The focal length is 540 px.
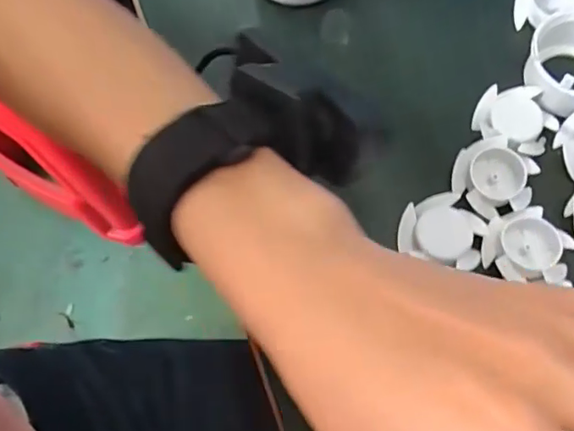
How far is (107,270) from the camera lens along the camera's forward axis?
105.8 centimetres

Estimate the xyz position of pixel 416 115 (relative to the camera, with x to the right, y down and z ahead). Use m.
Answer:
(0.068, -0.051, 0.277)

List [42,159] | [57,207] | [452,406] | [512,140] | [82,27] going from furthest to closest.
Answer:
[57,207]
[42,159]
[512,140]
[82,27]
[452,406]

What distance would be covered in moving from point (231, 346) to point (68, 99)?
0.351m

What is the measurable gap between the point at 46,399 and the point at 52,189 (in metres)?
0.602

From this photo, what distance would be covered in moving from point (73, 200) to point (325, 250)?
2.826 feet

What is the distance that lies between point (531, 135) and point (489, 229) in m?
0.059

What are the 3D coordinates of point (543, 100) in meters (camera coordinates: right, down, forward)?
(0.138, -0.061, 0.280)

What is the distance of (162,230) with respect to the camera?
0.619 ft

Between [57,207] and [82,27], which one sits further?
[57,207]

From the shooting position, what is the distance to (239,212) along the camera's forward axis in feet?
0.548

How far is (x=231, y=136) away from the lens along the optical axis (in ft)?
0.606

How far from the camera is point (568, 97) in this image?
271 mm

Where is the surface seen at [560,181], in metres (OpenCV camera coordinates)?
(0.145, -0.018, 0.272)

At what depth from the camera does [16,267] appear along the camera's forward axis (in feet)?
3.547

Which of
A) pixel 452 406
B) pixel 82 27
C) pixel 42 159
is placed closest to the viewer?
pixel 452 406

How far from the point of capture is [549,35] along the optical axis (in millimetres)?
288

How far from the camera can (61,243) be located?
1085mm

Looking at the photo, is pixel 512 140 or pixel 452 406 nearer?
pixel 452 406

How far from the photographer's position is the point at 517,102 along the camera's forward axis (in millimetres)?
278

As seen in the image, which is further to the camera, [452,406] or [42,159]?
[42,159]

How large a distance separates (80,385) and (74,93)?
28.1 centimetres
